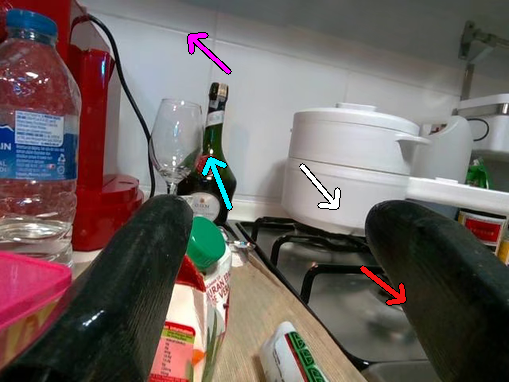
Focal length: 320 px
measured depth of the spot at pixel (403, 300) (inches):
3
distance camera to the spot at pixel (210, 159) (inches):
20
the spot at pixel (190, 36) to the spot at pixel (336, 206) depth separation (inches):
5
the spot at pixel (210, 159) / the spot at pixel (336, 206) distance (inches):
8
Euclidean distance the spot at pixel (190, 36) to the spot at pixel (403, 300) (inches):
23
